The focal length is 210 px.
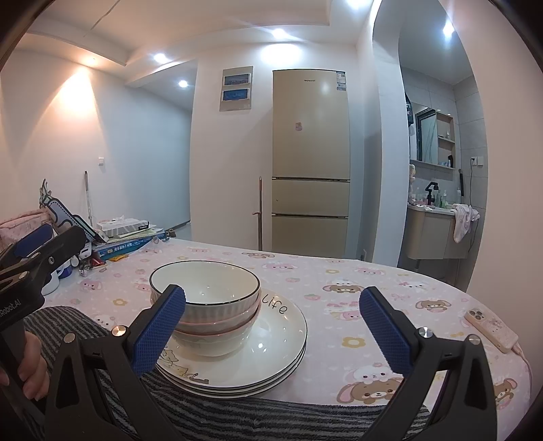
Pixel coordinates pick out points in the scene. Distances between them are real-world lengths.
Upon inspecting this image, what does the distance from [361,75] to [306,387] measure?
225.5cm

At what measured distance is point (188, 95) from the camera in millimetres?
2755

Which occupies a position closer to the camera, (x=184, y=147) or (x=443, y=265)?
(x=443, y=265)

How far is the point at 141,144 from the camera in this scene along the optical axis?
2532 mm

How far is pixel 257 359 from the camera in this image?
22.1 centimetres

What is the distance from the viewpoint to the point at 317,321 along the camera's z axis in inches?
12.48

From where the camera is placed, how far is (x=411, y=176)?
129.9 centimetres

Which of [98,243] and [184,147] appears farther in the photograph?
[184,147]

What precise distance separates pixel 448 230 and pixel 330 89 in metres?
1.46

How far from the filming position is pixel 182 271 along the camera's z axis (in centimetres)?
23.4

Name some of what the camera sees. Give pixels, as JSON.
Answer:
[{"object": "striped grey towel", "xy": [265, 417]}]

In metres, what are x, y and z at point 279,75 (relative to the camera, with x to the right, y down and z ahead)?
(0.067, -1.083, 1.210)

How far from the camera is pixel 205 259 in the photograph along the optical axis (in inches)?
22.56

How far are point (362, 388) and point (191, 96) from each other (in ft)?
12.45

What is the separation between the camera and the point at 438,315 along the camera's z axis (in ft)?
0.91

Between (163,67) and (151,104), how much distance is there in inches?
37.99

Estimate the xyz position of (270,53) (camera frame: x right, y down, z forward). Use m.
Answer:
(0.005, -1.784, 1.602)

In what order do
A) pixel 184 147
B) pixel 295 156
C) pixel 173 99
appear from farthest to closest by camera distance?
1. pixel 184 147
2. pixel 173 99
3. pixel 295 156
